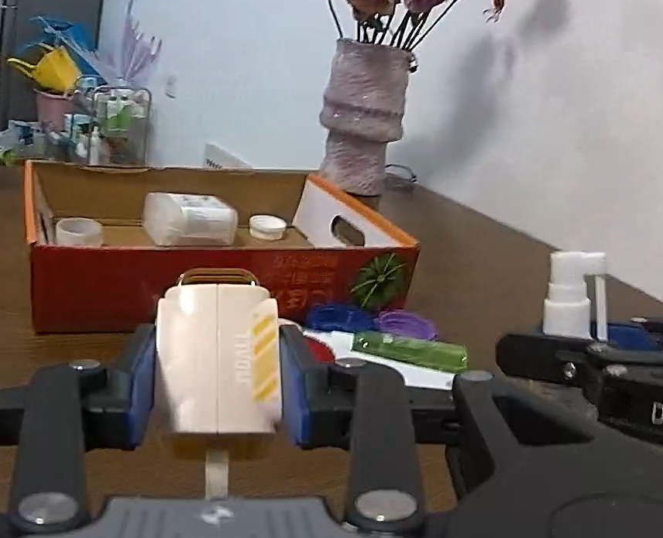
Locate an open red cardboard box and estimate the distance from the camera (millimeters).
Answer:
(106, 292), 385 millimeters

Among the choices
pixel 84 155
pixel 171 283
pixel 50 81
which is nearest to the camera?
pixel 171 283

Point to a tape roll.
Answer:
(77,232)

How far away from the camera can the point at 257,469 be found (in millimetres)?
314

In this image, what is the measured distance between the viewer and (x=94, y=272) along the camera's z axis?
37.4 cm

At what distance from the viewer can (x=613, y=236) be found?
78.4 cm

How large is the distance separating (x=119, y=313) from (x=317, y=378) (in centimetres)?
32.2

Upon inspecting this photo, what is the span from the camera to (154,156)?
86.96 inches

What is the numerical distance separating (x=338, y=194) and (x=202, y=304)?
0.499 meters

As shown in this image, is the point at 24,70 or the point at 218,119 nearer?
the point at 218,119

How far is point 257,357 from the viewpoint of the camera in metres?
0.131

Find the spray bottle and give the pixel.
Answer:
[571,292]

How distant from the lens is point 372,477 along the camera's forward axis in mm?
72

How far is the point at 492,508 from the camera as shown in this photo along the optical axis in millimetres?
63

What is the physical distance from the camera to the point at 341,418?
105 millimetres

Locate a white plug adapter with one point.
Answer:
(219,366)

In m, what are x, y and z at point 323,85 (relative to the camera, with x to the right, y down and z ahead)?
(-0.012, -0.429, 1.319)

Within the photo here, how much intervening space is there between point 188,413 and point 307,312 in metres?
0.362

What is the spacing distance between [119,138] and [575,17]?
183.7 centimetres

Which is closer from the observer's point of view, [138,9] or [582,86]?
[582,86]

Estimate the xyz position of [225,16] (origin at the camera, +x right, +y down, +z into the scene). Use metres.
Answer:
(-0.314, -0.786, 1.665)
